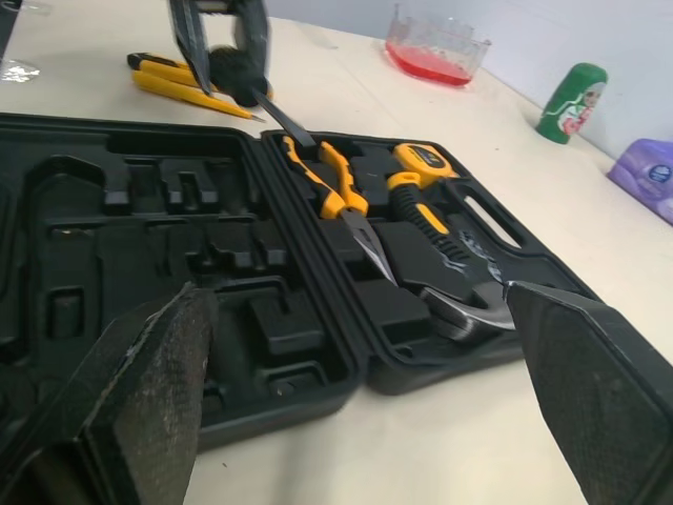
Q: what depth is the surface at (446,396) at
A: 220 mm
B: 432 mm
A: A
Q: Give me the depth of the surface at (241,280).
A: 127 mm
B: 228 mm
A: B
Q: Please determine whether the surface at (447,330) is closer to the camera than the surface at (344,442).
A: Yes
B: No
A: B
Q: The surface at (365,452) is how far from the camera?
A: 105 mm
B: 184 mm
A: B
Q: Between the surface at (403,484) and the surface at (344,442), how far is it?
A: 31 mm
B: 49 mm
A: A
